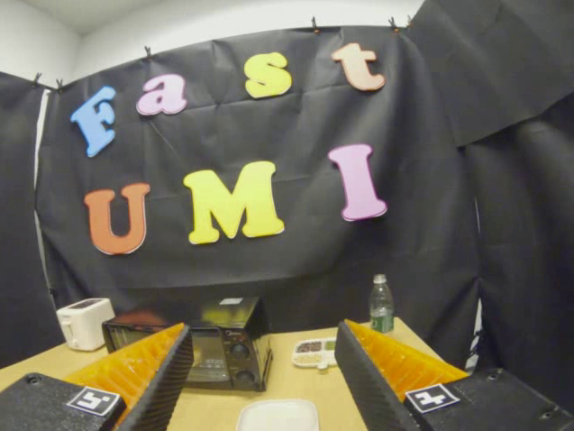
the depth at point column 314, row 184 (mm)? Looks like 1048mm.
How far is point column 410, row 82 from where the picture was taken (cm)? Looks like 106.6cm.
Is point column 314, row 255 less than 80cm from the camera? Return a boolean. False
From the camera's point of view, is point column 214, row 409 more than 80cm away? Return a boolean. False
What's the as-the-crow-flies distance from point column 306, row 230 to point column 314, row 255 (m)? ~0.106m
